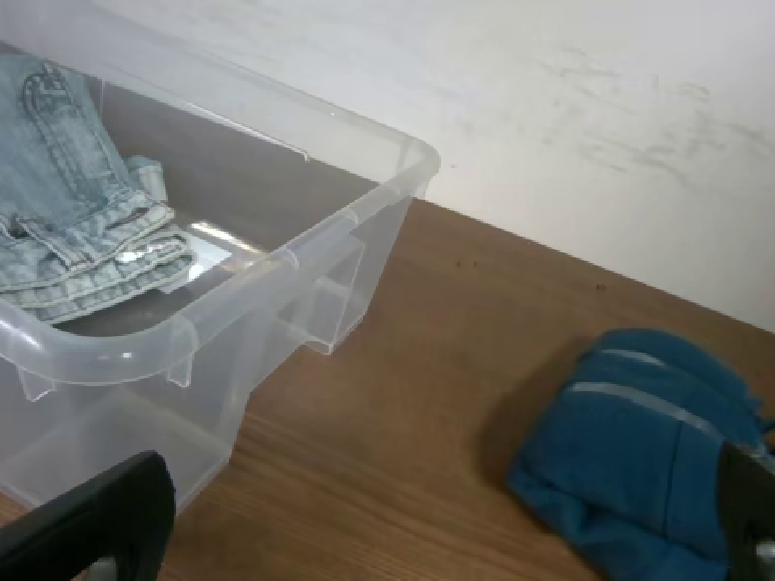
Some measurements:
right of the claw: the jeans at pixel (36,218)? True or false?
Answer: False
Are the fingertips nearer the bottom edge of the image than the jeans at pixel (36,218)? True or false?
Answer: True
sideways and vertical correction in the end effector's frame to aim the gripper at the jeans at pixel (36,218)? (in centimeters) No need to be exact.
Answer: 25 cm to the left; 3 cm down
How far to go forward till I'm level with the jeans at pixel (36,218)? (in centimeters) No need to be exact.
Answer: About 25 cm
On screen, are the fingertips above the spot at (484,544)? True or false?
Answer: True
